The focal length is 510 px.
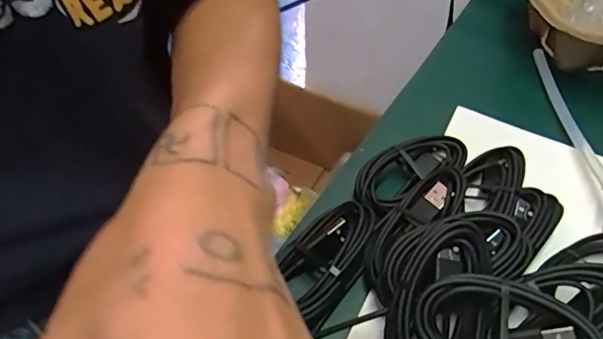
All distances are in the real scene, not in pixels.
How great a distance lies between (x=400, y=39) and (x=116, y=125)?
43.1 centimetres

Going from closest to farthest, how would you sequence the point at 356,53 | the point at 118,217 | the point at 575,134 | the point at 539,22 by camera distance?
the point at 118,217 < the point at 575,134 < the point at 539,22 < the point at 356,53

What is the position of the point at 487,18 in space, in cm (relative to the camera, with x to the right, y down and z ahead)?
(15.6, -12.6, 41.0)

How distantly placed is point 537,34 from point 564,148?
0.121 metres

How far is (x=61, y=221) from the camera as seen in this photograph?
1.039 feet

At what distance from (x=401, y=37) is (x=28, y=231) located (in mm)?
483

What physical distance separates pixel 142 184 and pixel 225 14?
141mm

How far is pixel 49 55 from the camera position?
0.915ft

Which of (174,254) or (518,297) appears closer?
(174,254)

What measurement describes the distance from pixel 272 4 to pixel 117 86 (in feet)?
0.361

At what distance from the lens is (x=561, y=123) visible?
1.064 ft

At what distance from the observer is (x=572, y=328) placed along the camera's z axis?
19.3 cm

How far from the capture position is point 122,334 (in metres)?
0.137

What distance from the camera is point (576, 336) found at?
0.194 m

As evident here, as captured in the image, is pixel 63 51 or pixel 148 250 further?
pixel 63 51

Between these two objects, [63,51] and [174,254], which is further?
[63,51]

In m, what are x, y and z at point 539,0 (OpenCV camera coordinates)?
(0.169, -0.120, 0.344)

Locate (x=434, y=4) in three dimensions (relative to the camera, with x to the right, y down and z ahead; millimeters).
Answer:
(158, -195, 586)

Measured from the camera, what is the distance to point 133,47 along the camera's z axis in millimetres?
292

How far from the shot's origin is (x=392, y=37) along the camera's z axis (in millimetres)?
649

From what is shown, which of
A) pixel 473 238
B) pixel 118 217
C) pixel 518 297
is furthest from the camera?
pixel 473 238

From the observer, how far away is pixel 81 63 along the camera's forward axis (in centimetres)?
28.7

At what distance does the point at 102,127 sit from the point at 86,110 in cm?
1.3
